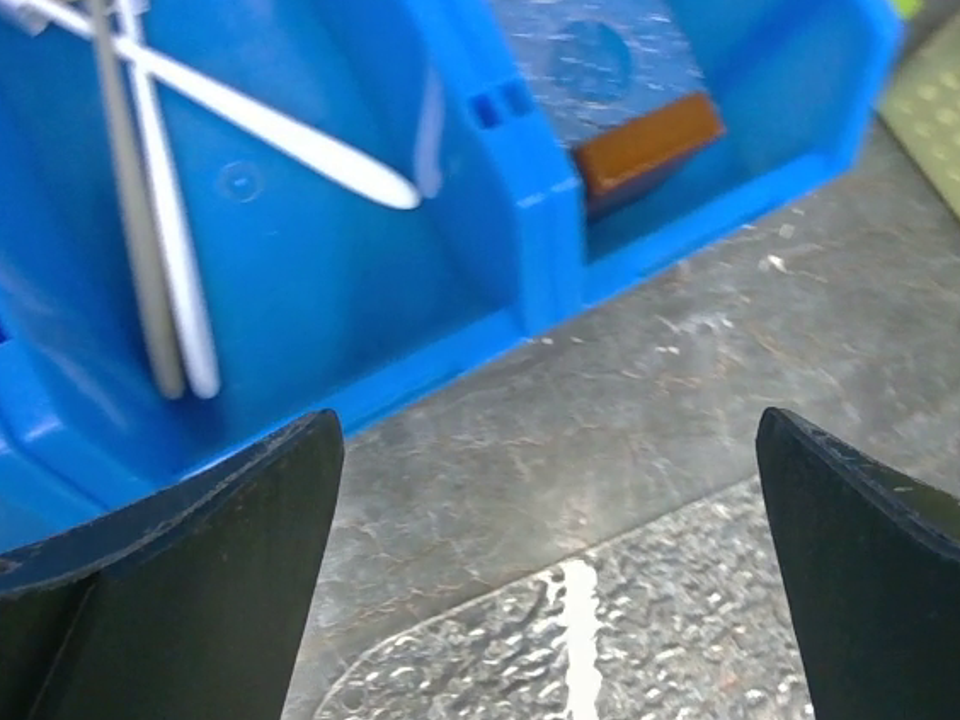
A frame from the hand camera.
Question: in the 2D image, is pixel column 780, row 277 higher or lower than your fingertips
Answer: Pixel column 780, row 277 is higher in the 2D image.

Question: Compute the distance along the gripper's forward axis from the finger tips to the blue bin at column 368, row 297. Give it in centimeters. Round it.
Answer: Only counting the approach direction, the blue bin at column 368, row 297 is forward of the fingertip plane by 13 centimeters.

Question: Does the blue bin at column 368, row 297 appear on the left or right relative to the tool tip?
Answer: Relative to the gripper, the blue bin at column 368, row 297 is on the left.

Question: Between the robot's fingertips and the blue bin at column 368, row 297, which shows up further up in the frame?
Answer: The blue bin at column 368, row 297 is further up in the frame.

